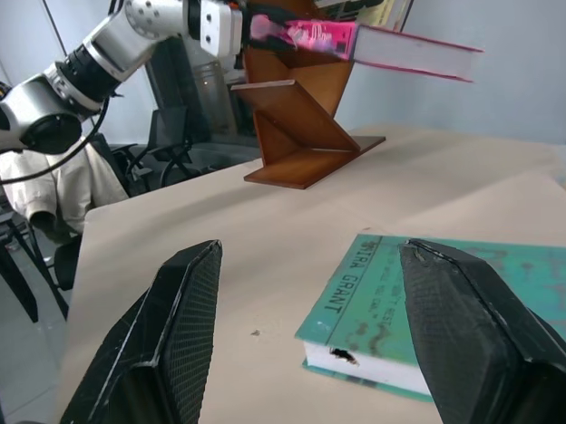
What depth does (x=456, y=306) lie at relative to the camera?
0.070 metres

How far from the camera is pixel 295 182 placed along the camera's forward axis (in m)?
0.645

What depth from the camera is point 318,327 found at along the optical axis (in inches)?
11.11

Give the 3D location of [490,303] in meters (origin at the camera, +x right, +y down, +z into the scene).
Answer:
(0.039, 0.017, 0.066)

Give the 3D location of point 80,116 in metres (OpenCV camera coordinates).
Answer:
(-0.262, -0.124, 0.456)

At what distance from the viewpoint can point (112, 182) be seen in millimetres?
1526

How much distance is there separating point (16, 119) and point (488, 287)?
51.1 centimetres

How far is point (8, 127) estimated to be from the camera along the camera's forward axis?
0.414 meters

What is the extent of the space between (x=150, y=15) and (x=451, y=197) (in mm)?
441

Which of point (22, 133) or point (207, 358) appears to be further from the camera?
point (22, 133)

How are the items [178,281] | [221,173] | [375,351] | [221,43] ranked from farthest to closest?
[221,173] > [221,43] > [375,351] > [178,281]

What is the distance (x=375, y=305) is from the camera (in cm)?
29.4

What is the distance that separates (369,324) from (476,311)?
222 millimetres

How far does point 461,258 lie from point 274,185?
60.2 cm

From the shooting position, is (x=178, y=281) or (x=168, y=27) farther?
(x=168, y=27)

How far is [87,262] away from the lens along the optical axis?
0.537m

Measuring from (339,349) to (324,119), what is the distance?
484 millimetres

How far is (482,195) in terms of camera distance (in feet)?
1.585

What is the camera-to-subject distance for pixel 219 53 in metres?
0.385

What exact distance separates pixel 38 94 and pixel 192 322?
1.546 feet

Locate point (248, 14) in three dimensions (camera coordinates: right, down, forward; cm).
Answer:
(-3.6, -20.9, 37.7)

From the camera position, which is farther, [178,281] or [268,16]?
[268,16]

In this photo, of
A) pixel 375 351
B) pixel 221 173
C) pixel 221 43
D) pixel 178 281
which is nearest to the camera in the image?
pixel 178 281
